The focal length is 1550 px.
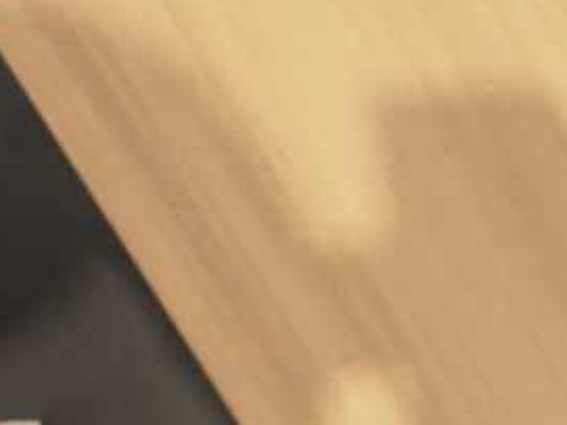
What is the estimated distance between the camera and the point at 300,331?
0.155 meters

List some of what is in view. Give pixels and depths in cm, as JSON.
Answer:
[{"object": "block", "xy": [452, 248], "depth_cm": 15.5}]

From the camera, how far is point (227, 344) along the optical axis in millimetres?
154

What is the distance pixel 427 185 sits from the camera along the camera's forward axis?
0.506 ft

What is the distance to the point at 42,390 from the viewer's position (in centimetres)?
23.2
